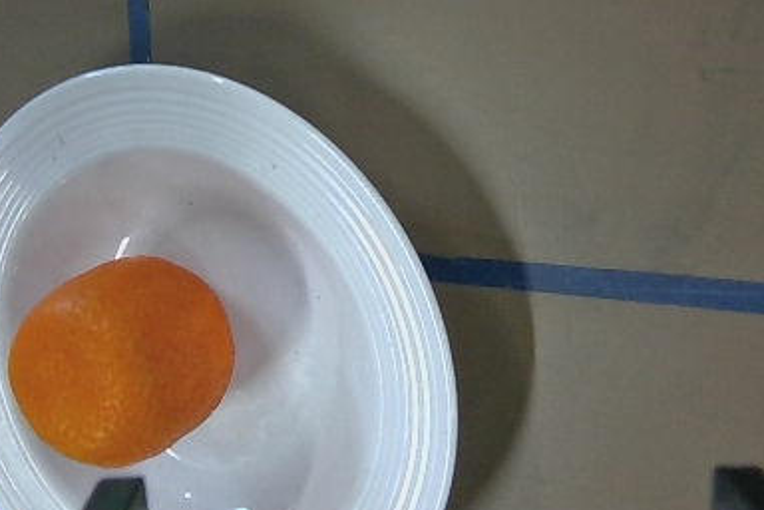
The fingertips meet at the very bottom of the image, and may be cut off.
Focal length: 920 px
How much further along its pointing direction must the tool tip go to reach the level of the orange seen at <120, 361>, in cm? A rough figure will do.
14cm.
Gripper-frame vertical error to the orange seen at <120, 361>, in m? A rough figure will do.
0.02m down.
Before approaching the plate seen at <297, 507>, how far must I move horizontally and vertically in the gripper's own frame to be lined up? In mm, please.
35mm to the left, then 90mm down.
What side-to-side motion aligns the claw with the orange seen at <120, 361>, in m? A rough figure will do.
0.09m to the left.
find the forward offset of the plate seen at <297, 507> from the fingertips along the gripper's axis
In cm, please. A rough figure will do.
18cm.
